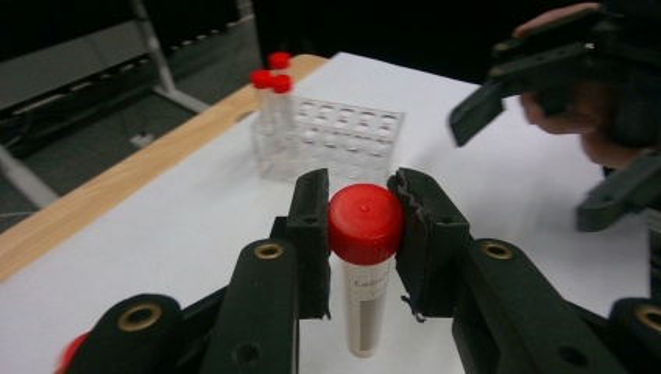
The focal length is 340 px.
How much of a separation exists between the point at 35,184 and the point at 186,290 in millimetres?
1426

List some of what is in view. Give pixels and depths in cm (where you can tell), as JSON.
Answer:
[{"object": "clear plastic rack", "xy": [343, 136]}, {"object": "labelled tube", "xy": [367, 301], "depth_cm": 10.9}]

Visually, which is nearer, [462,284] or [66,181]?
[462,284]

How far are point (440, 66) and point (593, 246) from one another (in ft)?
2.350

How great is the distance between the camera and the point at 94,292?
30.7cm

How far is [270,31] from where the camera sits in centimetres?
147.8

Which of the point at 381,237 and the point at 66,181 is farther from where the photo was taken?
the point at 66,181

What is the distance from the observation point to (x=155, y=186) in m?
0.408

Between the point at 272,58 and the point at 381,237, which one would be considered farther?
the point at 272,58

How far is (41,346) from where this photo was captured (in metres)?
0.273

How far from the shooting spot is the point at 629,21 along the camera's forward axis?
0.168m

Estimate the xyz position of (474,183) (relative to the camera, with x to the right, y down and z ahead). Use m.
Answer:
(0.168, -0.005, 0.394)

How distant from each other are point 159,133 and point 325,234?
5.592 feet

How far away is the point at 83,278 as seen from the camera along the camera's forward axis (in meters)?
0.317

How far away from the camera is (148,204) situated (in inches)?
15.16

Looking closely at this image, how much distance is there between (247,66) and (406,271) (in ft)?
7.024

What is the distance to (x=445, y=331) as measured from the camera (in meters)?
0.273

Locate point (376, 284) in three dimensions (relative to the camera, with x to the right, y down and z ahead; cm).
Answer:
(1.4, 2.9, 10.1)
